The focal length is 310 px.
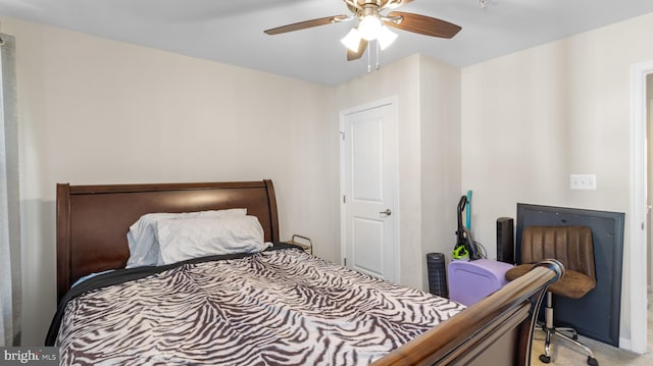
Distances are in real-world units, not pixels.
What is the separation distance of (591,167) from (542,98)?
0.69 metres

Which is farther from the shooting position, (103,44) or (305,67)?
(305,67)

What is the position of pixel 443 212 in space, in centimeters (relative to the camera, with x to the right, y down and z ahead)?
(115, 29, 304)

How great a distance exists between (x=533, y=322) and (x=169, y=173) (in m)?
2.76

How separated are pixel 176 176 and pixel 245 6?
1.57m

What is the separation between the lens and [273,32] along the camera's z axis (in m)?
1.71

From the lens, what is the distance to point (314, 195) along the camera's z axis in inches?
147

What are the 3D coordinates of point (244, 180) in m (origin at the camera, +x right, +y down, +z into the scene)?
(-0.84, -0.02, 3.16)

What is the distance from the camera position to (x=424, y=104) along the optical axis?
9.36 feet

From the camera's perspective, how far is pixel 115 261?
230 cm

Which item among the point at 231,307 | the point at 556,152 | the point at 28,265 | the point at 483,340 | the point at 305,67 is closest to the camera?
the point at 483,340

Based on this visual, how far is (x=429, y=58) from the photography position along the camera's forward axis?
9.47 feet

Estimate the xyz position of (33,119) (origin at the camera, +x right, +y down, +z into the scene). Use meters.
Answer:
(-2.06, -0.45, 2.17)

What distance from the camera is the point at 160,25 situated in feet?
7.38

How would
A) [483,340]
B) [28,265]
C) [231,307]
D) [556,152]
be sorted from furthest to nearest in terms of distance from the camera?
[556,152] → [28,265] → [231,307] → [483,340]

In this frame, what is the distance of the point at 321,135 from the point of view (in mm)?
3801

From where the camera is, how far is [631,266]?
7.32 feet

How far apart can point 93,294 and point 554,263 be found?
89.0 inches

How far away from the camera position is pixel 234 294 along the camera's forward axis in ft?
5.35

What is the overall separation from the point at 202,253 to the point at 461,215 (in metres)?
2.41

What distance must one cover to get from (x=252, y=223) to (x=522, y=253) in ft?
7.54

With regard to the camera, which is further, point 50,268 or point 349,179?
point 349,179

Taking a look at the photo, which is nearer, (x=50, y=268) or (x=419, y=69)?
(x=50, y=268)
